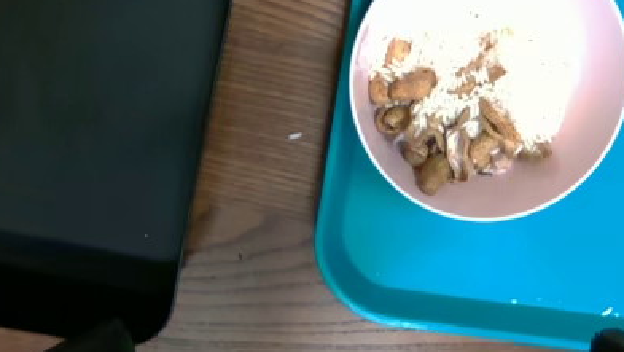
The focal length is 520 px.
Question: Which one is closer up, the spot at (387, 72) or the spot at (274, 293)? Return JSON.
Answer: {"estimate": "spot at (387, 72)"}

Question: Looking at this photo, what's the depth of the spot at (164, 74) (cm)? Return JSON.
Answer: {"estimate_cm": 25.7}

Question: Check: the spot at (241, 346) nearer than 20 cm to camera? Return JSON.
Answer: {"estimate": false}

